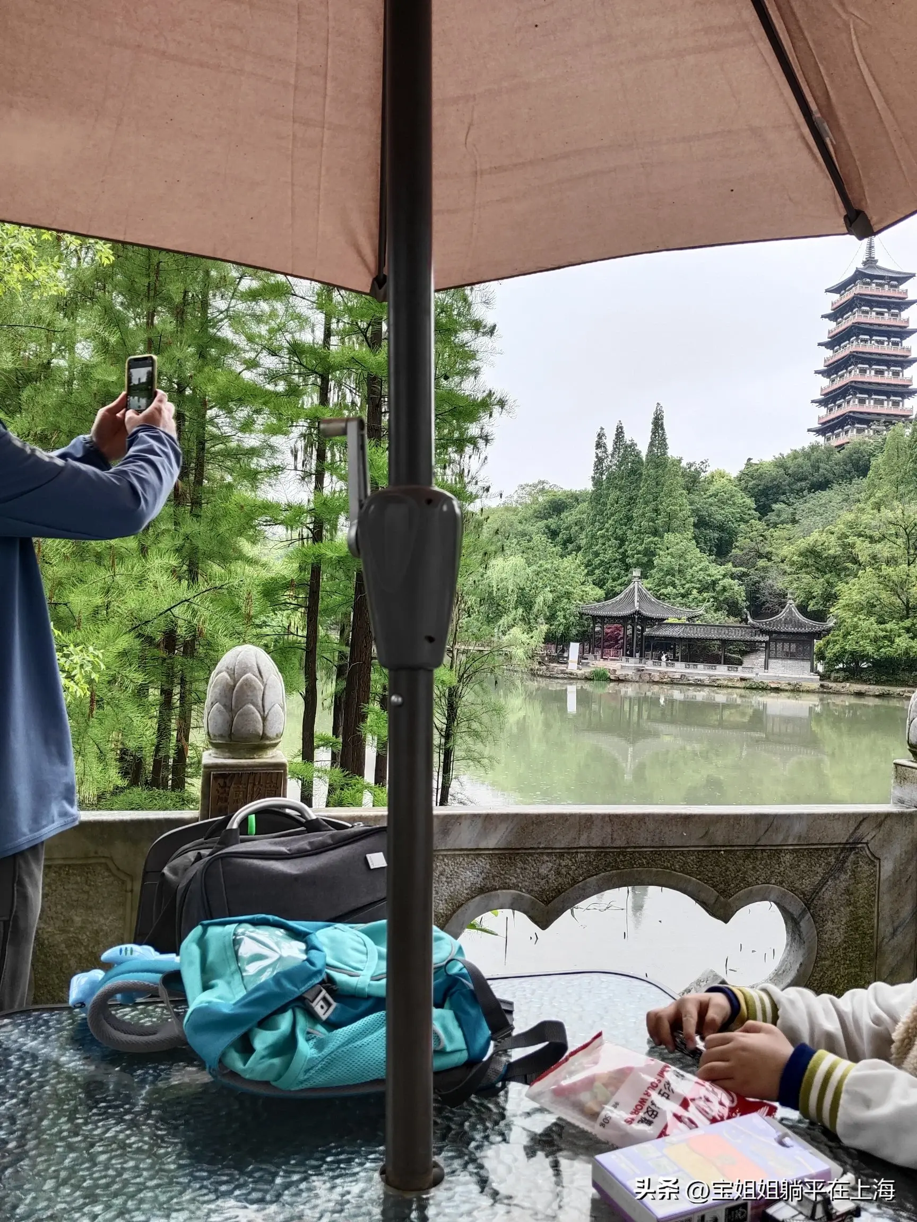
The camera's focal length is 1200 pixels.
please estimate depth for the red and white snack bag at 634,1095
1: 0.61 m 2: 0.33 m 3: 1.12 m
3
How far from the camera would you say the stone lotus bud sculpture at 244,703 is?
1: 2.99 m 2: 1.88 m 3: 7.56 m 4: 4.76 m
1
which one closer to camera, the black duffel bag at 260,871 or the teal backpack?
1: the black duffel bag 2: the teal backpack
2
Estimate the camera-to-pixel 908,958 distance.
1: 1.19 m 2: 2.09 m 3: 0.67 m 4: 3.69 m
4
